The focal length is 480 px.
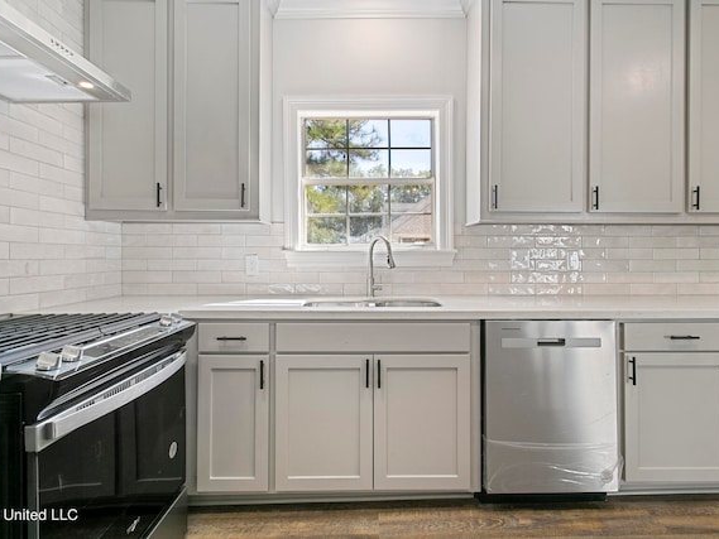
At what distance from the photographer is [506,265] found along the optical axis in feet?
8.99

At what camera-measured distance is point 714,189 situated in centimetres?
236

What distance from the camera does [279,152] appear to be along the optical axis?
9.03ft

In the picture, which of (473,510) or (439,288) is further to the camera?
(439,288)

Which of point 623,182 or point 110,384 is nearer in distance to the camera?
point 110,384

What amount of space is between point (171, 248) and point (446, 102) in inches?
70.0

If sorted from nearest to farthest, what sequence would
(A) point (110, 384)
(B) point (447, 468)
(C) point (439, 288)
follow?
(A) point (110, 384), (B) point (447, 468), (C) point (439, 288)

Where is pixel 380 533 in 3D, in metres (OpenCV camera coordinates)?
(0.09, 1.09, 1.96)

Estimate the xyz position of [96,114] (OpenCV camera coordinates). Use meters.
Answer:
(-1.30, -0.77, 2.38)

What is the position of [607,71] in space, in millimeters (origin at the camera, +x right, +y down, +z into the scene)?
(1246, -997, 2367)

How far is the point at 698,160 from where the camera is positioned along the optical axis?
2.35 m

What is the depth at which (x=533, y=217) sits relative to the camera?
2.39 m

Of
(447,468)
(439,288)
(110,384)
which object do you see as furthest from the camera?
(439,288)

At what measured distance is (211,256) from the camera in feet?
8.97

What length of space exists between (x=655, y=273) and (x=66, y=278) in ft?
10.2

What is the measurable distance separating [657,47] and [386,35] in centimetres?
142

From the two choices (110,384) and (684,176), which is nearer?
(110,384)

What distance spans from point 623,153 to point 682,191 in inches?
14.2

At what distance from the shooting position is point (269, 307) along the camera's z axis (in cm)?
212

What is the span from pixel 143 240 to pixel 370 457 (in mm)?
1744

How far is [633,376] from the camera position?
2055mm

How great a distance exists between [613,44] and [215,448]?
2.71m

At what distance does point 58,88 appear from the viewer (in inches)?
68.7
